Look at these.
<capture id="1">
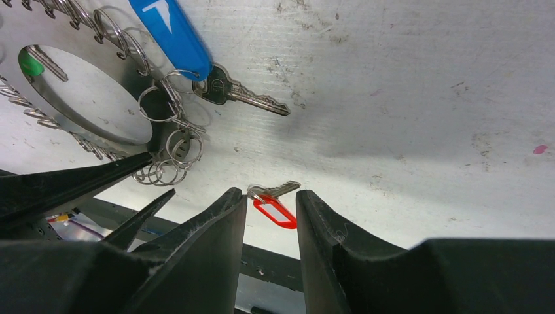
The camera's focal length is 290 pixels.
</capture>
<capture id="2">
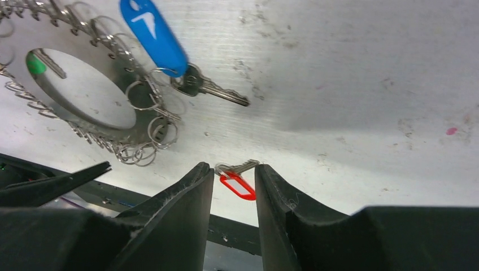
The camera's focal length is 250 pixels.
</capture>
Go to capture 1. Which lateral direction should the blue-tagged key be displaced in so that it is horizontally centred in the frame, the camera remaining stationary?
Right

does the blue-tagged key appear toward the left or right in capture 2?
Left

